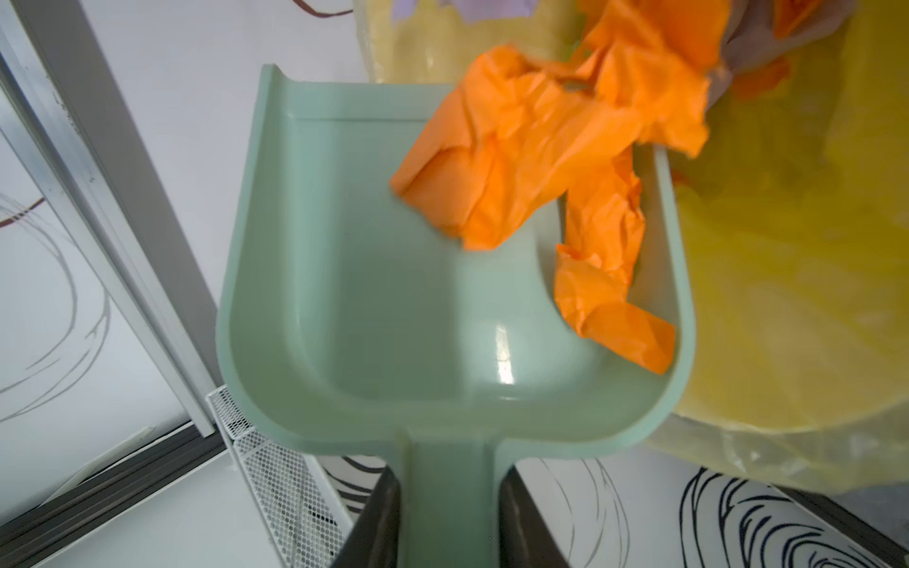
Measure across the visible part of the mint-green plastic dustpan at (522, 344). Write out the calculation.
Actual size ≈ 13.6 cm
Opposite edges: (224, 291), (688, 374)
Apparent size = √((688 − 224)² + (374 − 291)²) = 471 px
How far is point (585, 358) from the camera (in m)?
0.114
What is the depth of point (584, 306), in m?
0.106
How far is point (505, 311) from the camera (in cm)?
11.7
